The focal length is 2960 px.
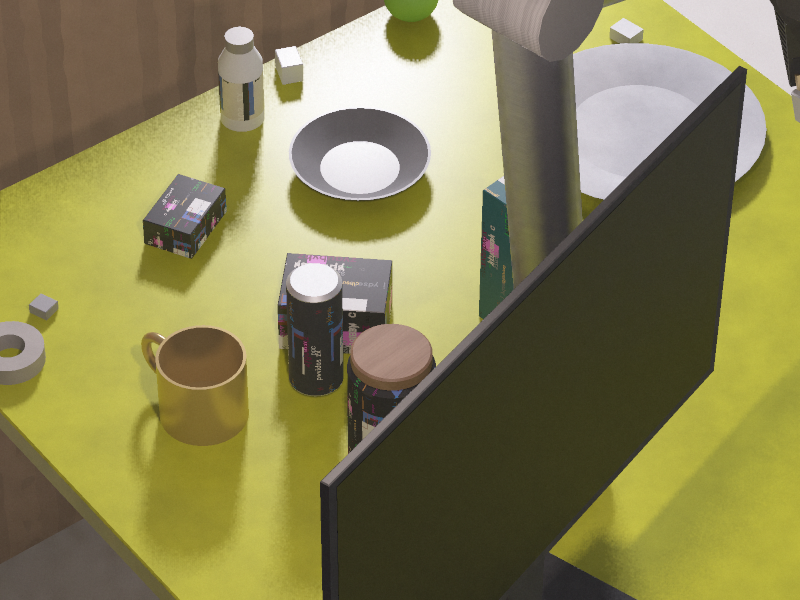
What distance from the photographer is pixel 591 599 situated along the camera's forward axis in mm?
2660

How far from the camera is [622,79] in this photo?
10.463ft

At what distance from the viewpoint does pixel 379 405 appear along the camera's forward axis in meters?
2.689

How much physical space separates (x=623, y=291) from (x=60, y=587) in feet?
5.425

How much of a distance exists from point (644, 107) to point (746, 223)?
202mm

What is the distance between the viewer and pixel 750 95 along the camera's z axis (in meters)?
3.155

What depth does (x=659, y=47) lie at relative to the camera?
3212 millimetres

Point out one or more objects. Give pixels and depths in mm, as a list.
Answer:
- block (289,65): 3175 mm
- mug (200,383): 2861 mm

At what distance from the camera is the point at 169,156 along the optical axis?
3.106 m

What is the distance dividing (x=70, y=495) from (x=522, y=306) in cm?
67.8

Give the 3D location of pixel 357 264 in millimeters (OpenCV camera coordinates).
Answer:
(-42, -35, 2901)

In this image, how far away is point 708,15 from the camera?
477.9cm

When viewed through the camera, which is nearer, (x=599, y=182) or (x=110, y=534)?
(x=110, y=534)

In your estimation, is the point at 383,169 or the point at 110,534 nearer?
the point at 110,534

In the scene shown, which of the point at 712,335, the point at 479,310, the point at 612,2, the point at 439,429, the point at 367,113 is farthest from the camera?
the point at 367,113

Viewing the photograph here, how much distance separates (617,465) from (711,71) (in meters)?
0.727

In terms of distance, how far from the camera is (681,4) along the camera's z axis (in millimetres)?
4799

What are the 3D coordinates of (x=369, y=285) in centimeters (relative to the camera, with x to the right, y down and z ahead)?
(-3.0, -1.4, 287.9)
